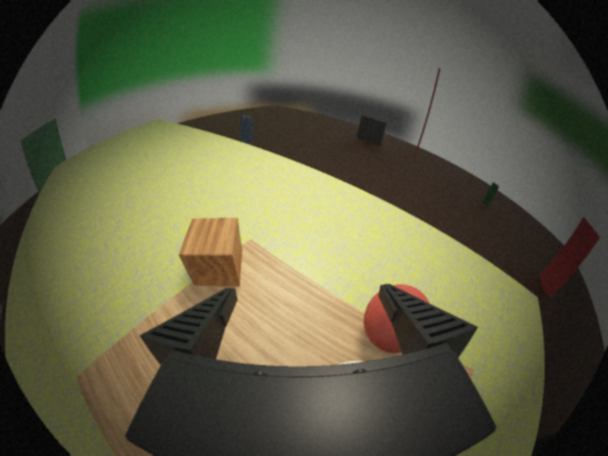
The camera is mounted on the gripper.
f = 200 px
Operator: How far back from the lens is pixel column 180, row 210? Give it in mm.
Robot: 244 millimeters
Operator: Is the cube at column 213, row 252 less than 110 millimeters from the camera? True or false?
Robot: false
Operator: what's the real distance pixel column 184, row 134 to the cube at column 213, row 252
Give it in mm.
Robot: 585 millimeters
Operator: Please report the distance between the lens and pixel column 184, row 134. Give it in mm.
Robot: 522 millimeters
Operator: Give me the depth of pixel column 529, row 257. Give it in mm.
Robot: 1244 millimeters
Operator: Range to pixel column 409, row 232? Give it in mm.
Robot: 262 millimeters
